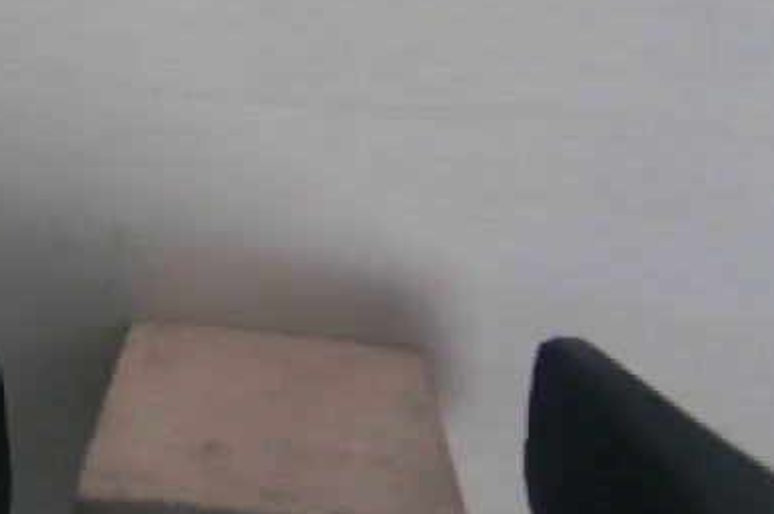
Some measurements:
Query: How far off is the large cube at x=270, y=511 from the hand's fingertips (centimetres)? Tell me briefly.
Result: From the end effector fingertips to the large cube at x=270, y=511 it is 2.3 centimetres.
